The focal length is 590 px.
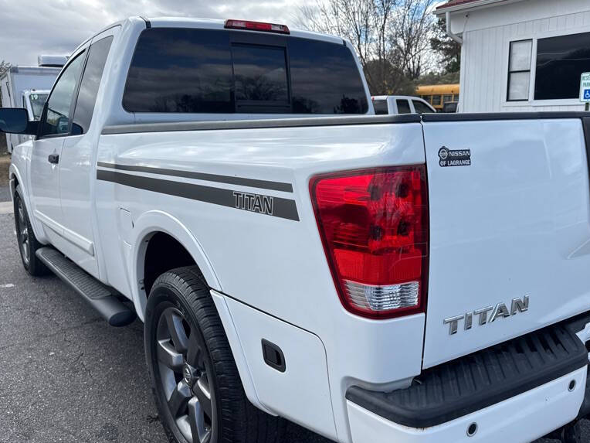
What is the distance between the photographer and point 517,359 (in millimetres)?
1893

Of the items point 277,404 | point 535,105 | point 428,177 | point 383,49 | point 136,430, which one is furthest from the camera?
point 383,49

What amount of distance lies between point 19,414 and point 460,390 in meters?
2.73

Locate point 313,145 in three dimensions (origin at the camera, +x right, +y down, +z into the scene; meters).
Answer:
(0.06, -0.23, 1.82)

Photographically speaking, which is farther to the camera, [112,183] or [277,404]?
[112,183]

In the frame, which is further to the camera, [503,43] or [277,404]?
[503,43]

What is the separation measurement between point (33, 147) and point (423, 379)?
4.24m

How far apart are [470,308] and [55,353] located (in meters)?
3.43

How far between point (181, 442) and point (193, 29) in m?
2.39

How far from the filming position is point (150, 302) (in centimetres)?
279

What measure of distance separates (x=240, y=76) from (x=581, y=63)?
446 inches

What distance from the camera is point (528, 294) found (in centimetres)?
194

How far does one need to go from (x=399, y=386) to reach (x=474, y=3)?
14249 millimetres

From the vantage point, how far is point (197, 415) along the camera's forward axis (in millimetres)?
2614

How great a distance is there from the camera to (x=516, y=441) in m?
1.76

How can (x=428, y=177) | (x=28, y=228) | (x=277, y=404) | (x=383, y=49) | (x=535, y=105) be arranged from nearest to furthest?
(x=428, y=177), (x=277, y=404), (x=28, y=228), (x=535, y=105), (x=383, y=49)

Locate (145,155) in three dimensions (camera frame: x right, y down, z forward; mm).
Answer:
(-700, -307, 2817)

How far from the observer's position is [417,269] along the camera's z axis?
5.45 feet

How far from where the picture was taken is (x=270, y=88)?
393cm

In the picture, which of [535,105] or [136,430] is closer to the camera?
[136,430]

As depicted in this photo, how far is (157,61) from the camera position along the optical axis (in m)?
3.56

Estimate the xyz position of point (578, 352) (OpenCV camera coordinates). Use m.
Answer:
(0.97, 0.44, 1.94)

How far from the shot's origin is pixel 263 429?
234cm
